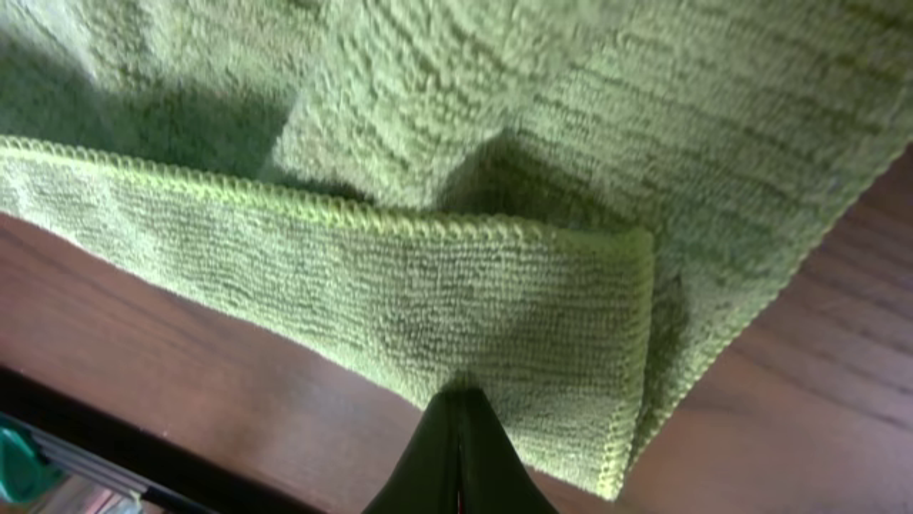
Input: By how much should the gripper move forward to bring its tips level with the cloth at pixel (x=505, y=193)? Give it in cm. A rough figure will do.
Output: 2 centimetres
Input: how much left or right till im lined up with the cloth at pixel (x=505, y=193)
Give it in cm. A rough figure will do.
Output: Right by 1 centimetre
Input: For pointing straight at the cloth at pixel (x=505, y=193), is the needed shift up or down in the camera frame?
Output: Up
